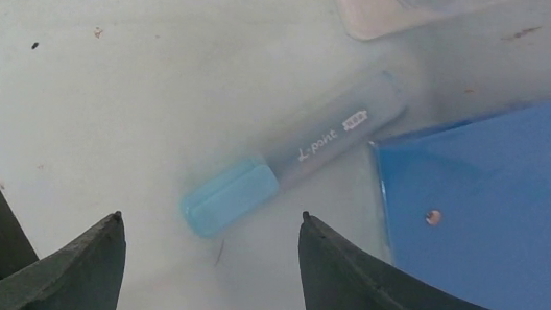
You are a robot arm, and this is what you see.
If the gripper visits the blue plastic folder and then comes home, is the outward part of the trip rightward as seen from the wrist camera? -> Yes
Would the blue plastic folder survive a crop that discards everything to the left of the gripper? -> Yes
